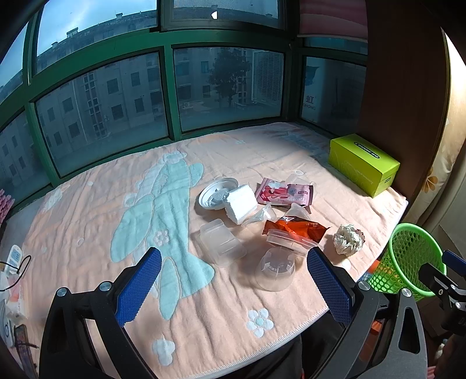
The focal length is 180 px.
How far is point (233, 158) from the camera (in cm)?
55.4
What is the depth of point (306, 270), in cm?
26.2
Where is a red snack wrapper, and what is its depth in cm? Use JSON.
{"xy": [313, 231], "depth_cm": 24.1}
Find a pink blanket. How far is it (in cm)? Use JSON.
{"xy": [219, 324], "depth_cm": 20.4}
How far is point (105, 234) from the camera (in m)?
0.325
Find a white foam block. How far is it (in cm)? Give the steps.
Position in the image: (240, 201)
Endpoints: (227, 215), (252, 190)
Size in the image = √((252 − 227)² + (215 − 190)²) = 35 px
Physical size ≈ 6.8 cm
Distance from the camera = focal length × physical size ÷ size in the image = 180 × 6.8 ÷ 35 = 35.0 cm
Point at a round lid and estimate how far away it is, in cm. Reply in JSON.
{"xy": [214, 194], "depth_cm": 41.3}
